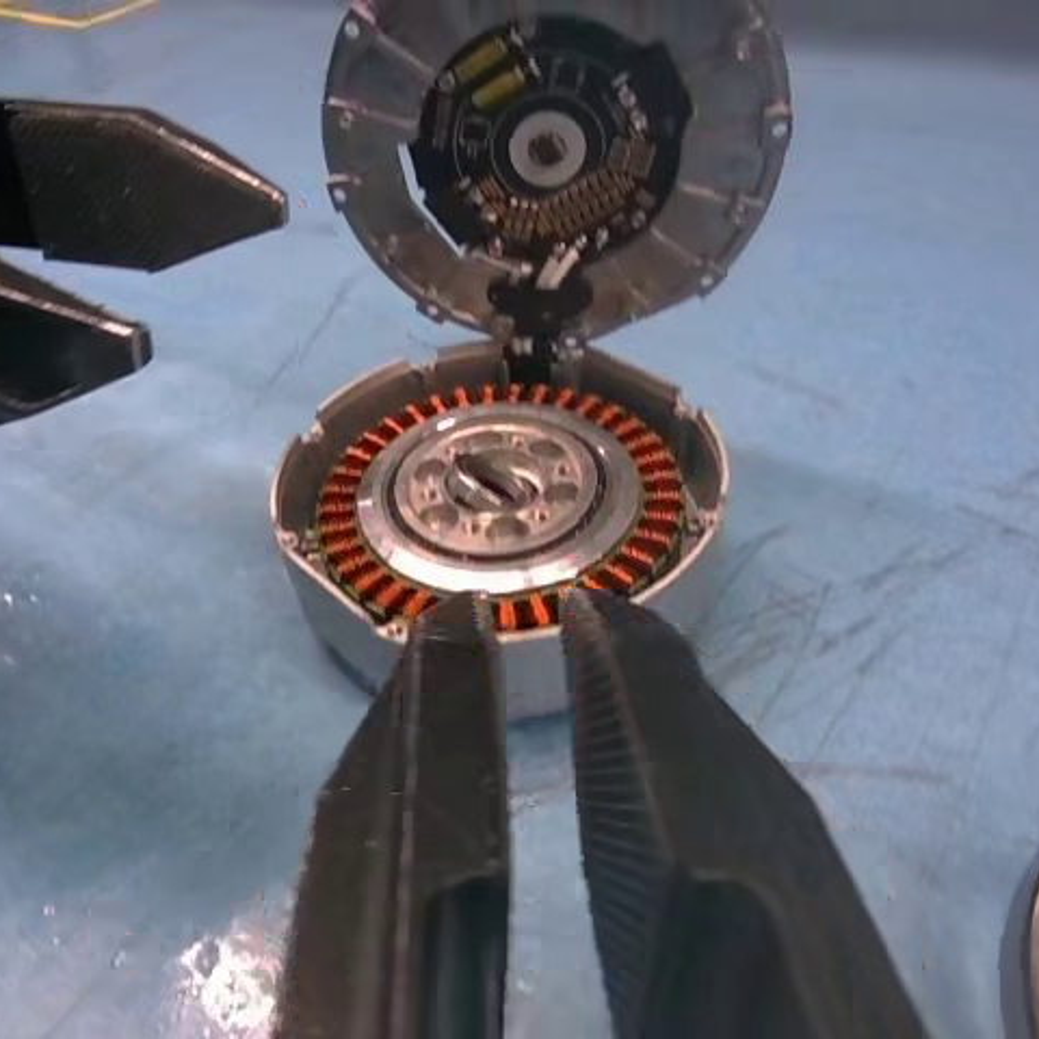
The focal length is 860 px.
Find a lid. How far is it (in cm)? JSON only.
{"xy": [570, 156], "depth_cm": 18.0}
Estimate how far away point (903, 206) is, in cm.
30.8
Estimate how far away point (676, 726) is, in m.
0.072
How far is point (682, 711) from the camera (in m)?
0.074
